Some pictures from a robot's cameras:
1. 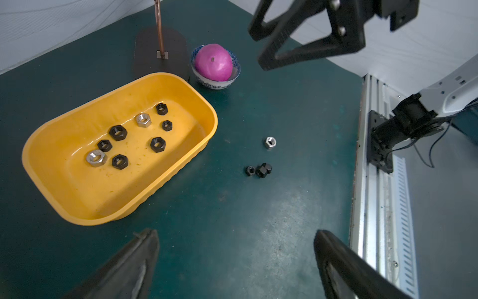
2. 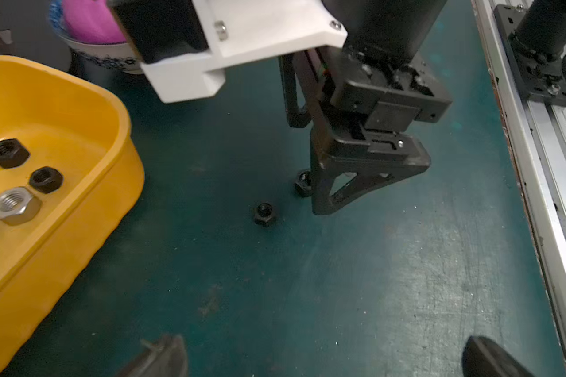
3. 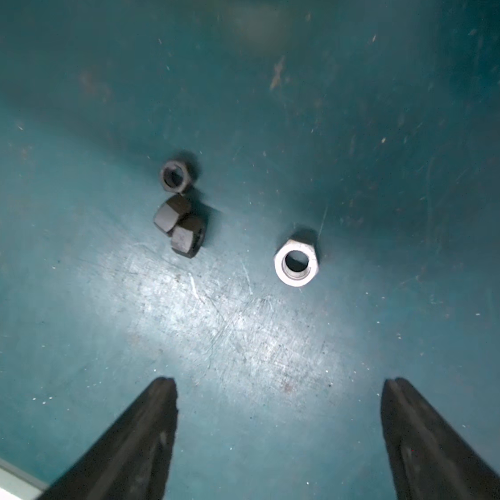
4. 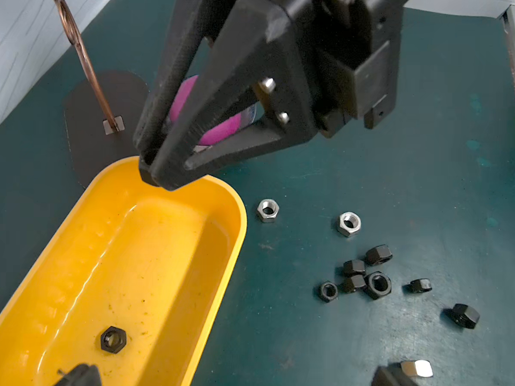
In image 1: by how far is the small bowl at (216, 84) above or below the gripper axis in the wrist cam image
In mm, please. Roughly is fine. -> 35 mm up
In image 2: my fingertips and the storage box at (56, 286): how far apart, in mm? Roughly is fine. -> 190 mm
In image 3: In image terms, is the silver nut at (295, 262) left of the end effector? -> nope
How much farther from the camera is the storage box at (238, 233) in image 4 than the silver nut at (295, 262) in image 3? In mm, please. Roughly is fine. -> 95 mm
